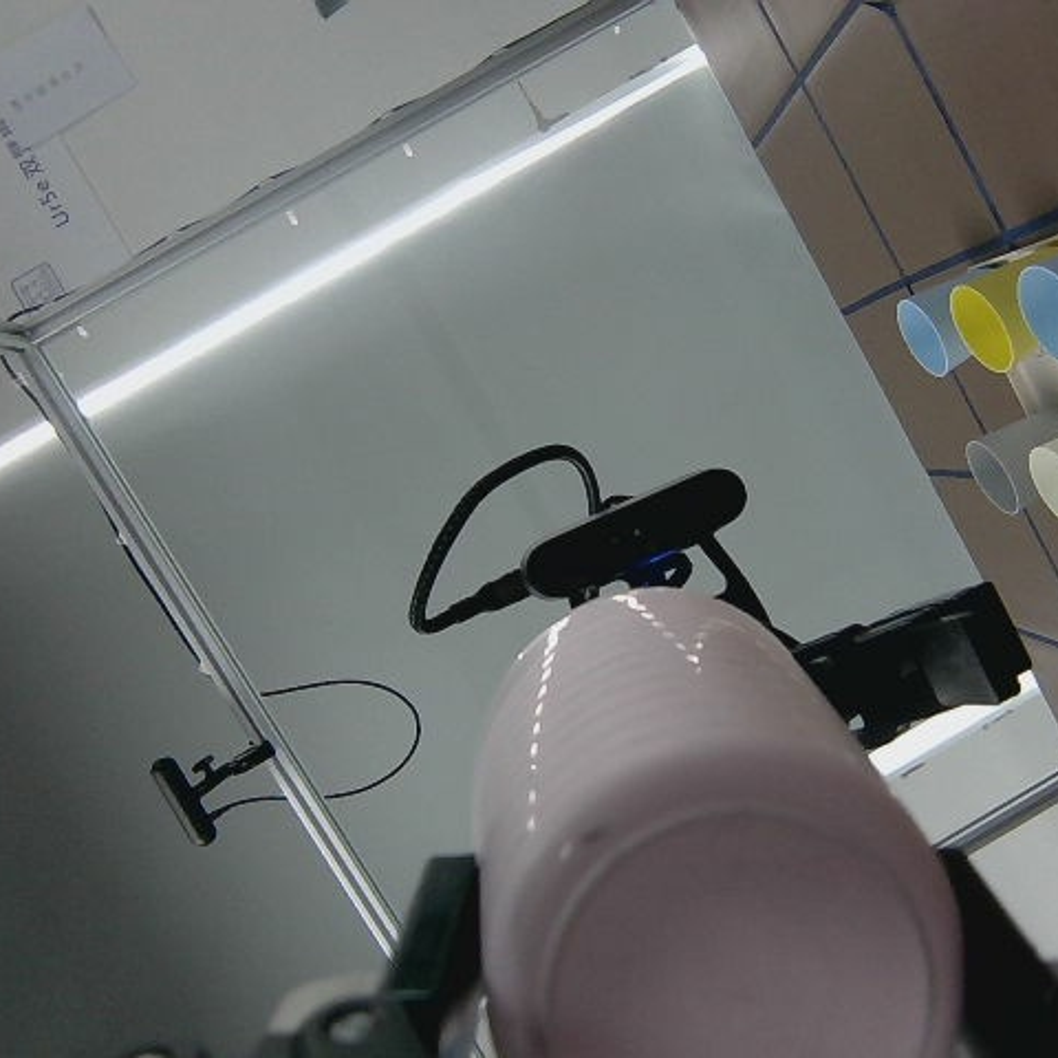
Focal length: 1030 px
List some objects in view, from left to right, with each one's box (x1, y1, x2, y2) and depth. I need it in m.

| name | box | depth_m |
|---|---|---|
| white cup | [474, 589, 961, 1058] | 0.117 |
| blue cup | [897, 280, 970, 377] | 0.893 |

